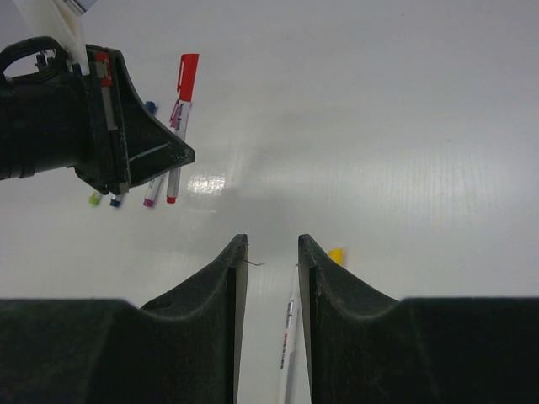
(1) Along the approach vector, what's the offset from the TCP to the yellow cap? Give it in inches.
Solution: It's 3.0 inches.
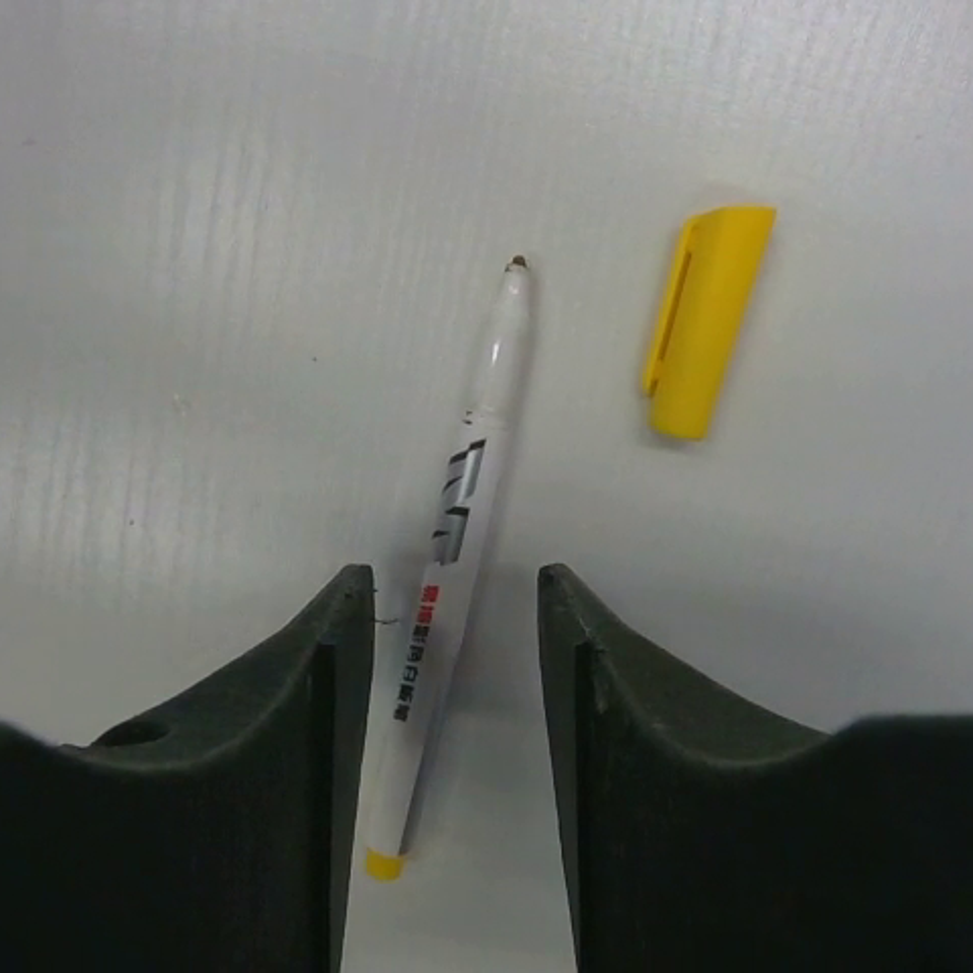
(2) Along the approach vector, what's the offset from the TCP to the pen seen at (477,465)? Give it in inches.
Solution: It's 0.7 inches.
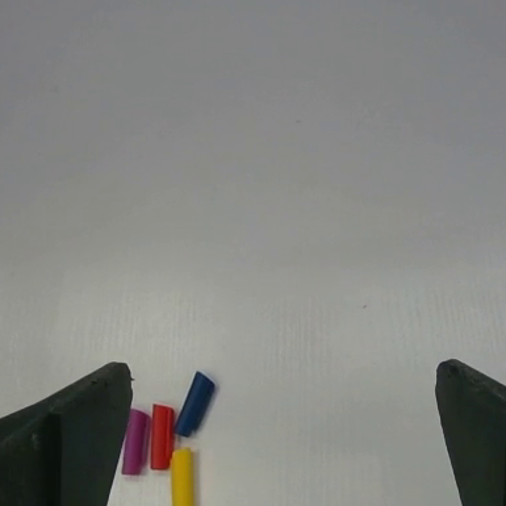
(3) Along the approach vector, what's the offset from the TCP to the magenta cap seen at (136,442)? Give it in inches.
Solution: It's 2.4 inches.
